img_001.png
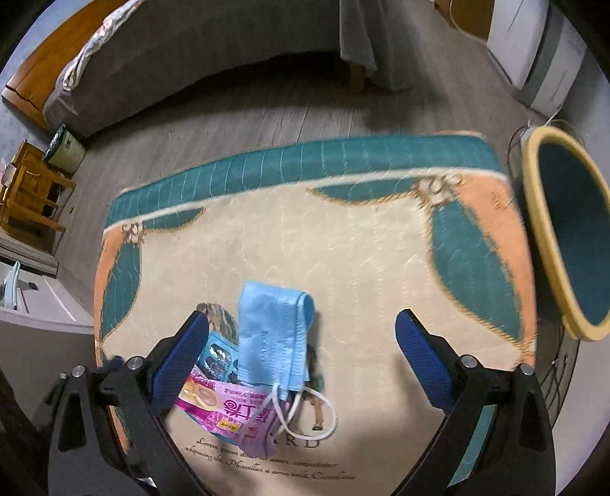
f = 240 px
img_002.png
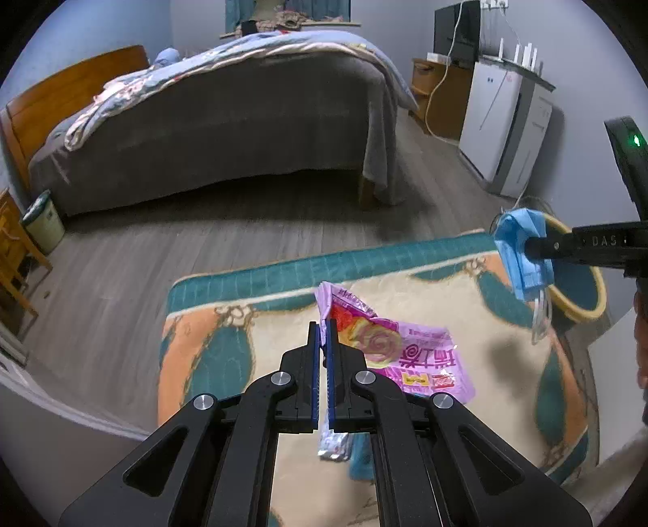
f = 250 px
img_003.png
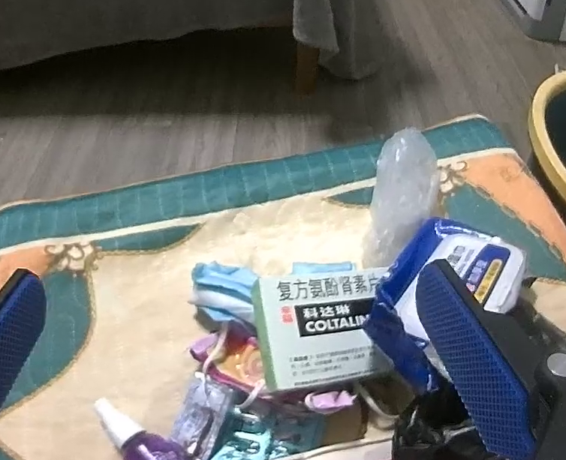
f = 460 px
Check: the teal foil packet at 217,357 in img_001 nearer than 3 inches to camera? No
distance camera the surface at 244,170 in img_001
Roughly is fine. It's 8 inches away.
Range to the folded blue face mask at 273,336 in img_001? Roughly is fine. About 6 inches.
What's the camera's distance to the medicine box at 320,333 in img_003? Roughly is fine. Roughly 11 inches from the viewpoint.
